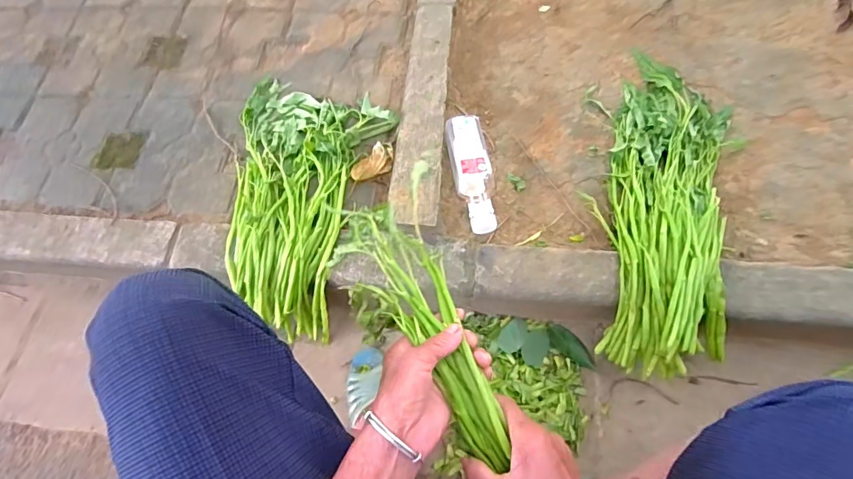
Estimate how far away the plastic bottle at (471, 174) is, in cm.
76.0
